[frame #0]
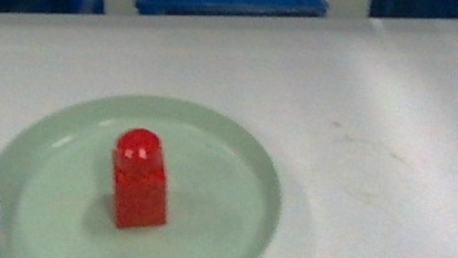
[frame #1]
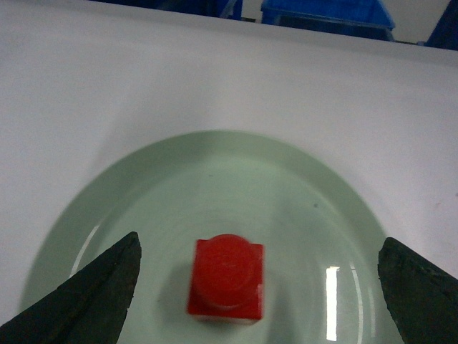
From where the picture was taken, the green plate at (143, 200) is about 0.17 metres away.
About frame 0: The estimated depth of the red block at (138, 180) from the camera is 0.34 metres.
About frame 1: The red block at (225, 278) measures 0.03 metres across.
